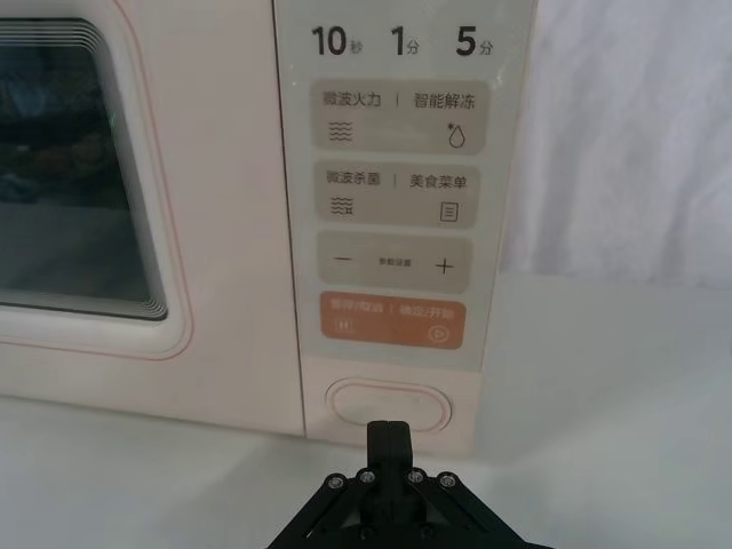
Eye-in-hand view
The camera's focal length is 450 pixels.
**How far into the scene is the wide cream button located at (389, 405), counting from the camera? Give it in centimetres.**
20 cm.

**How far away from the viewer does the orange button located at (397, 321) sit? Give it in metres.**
Approximately 0.18 m.

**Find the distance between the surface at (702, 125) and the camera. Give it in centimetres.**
The surface at (702, 125) sits about 40 cm away.

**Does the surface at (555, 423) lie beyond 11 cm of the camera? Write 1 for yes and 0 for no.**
1

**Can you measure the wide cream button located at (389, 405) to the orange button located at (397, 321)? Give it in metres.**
Roughly 0.05 m in a straight line.

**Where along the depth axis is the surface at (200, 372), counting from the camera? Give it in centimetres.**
The camera is 22 cm from the surface at (200, 372).

